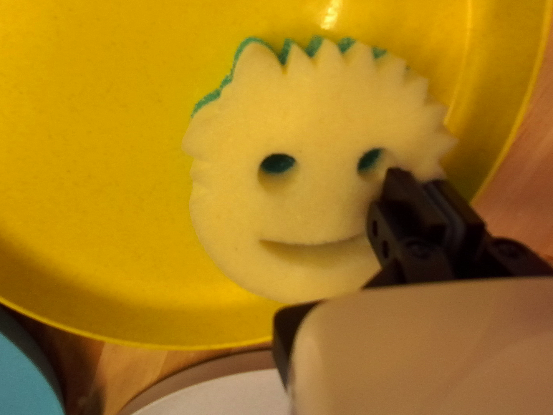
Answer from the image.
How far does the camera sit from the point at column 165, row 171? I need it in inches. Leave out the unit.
6.9
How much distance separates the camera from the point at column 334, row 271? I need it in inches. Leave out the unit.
6.5
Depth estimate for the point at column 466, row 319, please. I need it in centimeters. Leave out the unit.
7.4
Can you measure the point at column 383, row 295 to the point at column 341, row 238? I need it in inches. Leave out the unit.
3.3
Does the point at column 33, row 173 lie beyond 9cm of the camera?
Yes
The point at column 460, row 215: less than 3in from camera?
No
